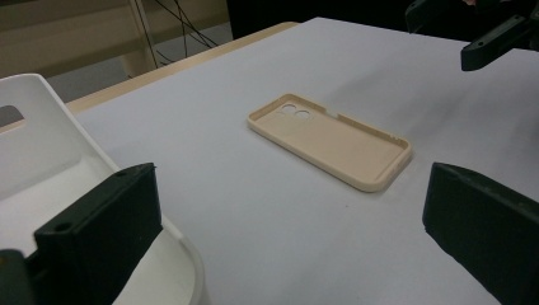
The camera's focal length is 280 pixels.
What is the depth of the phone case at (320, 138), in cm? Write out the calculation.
Actual size ~ 17.5 cm
Edges: (253, 111), (399, 171)
Size in the image = sqrt((399 - 253)**2 + (171 - 111)**2) = 158 px
Distance = focal length * actual size / size in the image = 280 * 17.5 / 158 = 31.0 cm
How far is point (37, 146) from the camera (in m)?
0.262
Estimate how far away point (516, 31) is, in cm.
19.4
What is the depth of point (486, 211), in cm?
6.8
